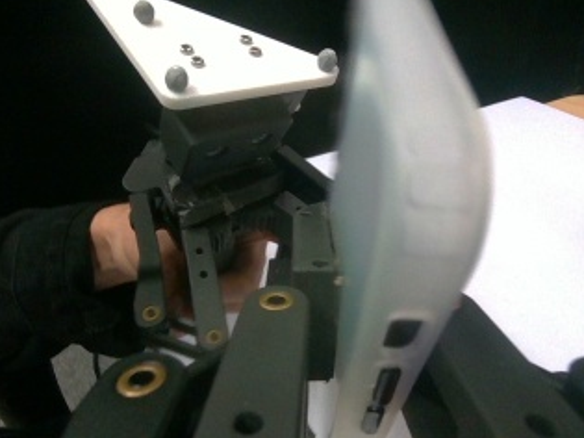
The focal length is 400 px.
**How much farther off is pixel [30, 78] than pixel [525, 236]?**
425 millimeters

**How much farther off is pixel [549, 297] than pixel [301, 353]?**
214 millimeters

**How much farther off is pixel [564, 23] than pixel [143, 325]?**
1075 millimeters

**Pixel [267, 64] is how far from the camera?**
146 millimeters

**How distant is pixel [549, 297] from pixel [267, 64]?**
251 millimeters

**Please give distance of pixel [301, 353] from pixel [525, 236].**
327 millimeters

